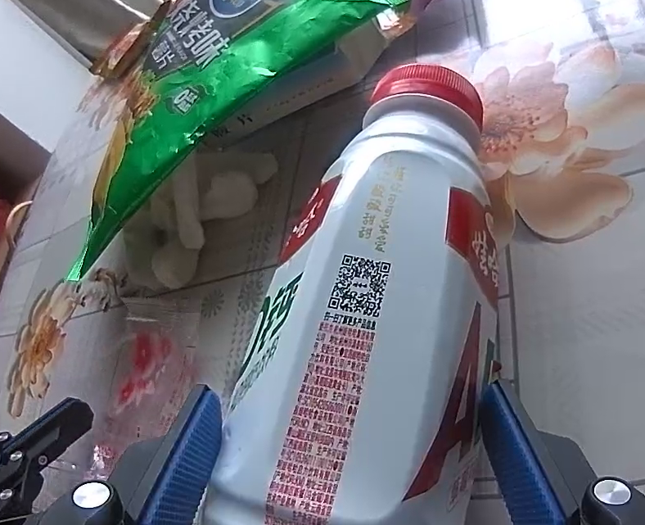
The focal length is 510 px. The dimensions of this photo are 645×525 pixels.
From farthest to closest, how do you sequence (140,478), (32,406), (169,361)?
(32,406) → (169,361) → (140,478)

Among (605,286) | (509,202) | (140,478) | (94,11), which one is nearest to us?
(140,478)

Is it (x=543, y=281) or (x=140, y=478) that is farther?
(x=543, y=281)

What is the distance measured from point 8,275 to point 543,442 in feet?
1.729

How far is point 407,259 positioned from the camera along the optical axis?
0.371ft

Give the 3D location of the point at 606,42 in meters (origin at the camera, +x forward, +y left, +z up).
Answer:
(0.175, -0.119, 0.095)

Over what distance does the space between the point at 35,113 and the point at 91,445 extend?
40.78 inches

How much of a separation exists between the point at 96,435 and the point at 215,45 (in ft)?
0.706

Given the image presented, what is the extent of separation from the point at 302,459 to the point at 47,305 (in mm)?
337

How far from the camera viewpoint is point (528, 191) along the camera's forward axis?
165mm

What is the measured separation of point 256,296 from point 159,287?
77 mm

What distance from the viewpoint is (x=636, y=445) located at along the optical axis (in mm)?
108

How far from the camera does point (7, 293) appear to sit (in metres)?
0.431

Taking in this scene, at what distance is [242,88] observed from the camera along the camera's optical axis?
219 millimetres

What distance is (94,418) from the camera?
9.80 inches

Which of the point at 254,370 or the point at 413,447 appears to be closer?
the point at 413,447

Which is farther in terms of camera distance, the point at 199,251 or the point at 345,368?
the point at 199,251

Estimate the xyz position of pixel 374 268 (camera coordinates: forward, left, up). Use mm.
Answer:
(112, -12, -1)

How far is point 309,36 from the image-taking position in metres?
0.216

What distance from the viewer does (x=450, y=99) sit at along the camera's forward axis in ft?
0.508

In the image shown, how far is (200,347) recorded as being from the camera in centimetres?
22.4

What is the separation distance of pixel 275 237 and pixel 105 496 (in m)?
0.165

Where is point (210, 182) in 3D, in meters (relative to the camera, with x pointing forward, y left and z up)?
(0.244, 0.056, 0.040)
